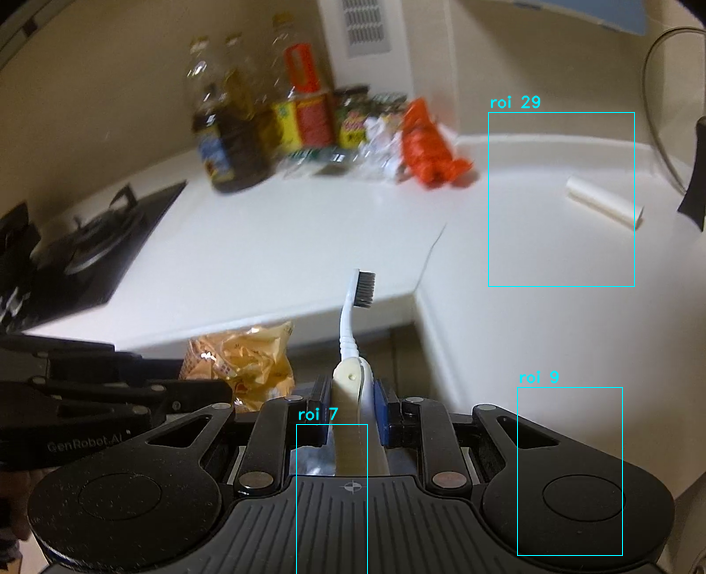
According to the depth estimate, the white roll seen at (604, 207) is 30.5 centimetres from the camera.
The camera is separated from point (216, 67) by 38.3 centimetres.
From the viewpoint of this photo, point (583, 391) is 17.5 centimetres away.
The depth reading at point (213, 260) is 36.7 centimetres.
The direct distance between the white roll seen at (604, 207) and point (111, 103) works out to 101.8 centimetres.
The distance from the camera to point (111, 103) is 54.2 centimetres.
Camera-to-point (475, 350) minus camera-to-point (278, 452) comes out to 15.1 centimetres.
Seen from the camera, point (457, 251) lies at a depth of 30.0 centimetres.
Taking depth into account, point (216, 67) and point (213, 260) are 32.1 centimetres apart.
